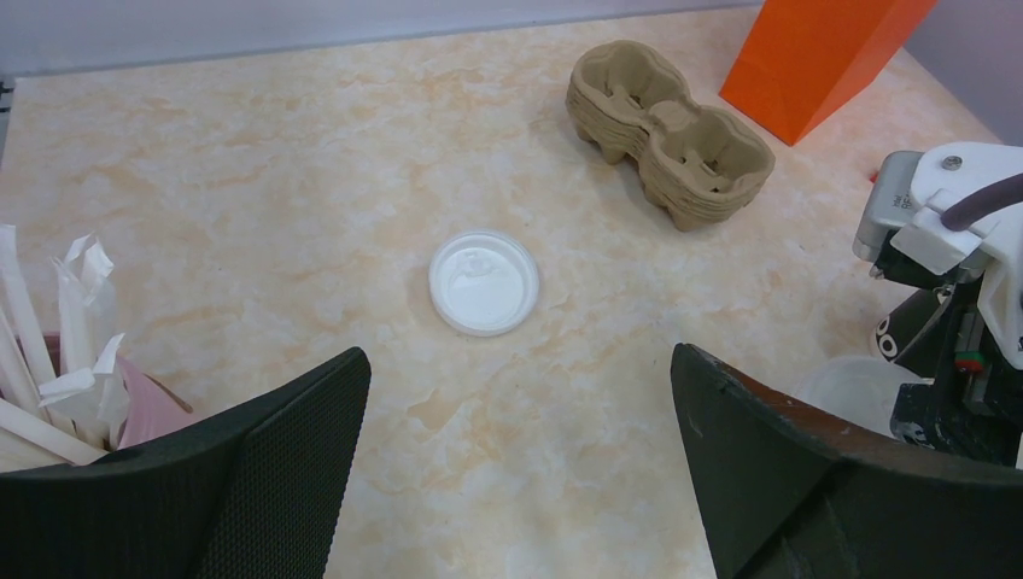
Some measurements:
Q1. What width must the gripper clear to close on the white lid near (484, 278)? Answer in centimetres. Format: JSON
A1. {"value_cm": 9.3}

Q2. The tall orange paper bag near (822, 42) from the white lid near (484, 278), distance? Answer in centimetres. Format: JSON
A2. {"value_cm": 42.2}

Q3. Tell me how far into the scene the white lid near (484, 278) sits, measured from the camera. Answer in centimetres. Format: JSON
A3. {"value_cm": 45.3}

